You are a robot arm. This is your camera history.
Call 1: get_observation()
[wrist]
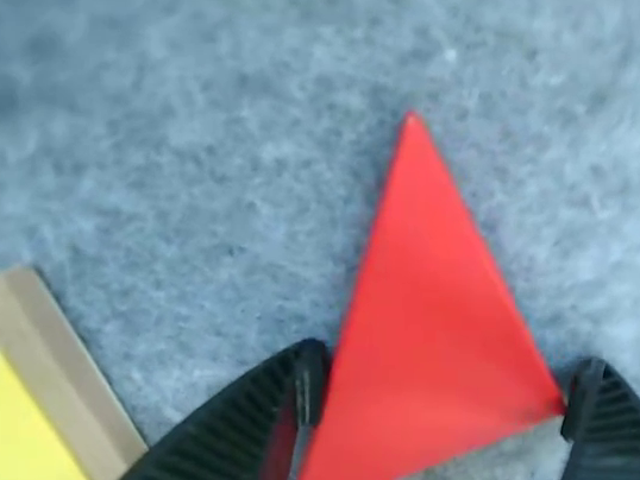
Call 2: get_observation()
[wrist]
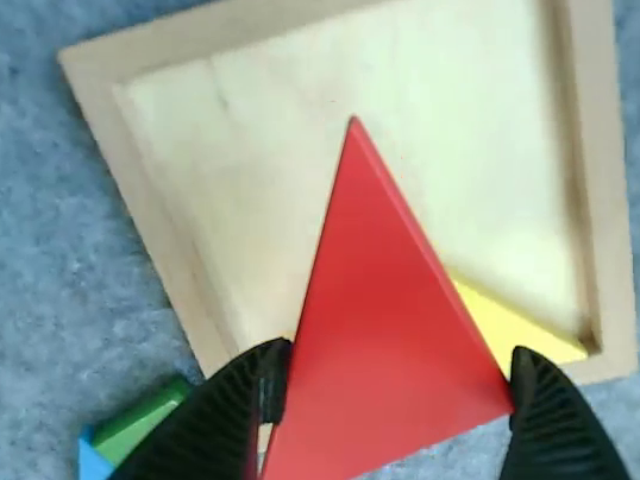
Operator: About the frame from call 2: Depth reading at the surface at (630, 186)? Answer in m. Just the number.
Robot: 0.138
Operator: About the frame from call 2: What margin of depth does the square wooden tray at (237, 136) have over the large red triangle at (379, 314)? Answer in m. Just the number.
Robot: 0.029
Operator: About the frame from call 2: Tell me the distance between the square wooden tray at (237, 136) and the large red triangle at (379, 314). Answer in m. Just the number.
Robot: 0.060
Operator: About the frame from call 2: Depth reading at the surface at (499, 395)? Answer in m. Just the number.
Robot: 0.107
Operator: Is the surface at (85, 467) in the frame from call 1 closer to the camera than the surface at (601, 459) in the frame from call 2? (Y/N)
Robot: N
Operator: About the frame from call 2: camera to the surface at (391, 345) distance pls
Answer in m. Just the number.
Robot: 0.107
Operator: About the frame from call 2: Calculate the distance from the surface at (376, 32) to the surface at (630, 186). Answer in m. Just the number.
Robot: 0.078
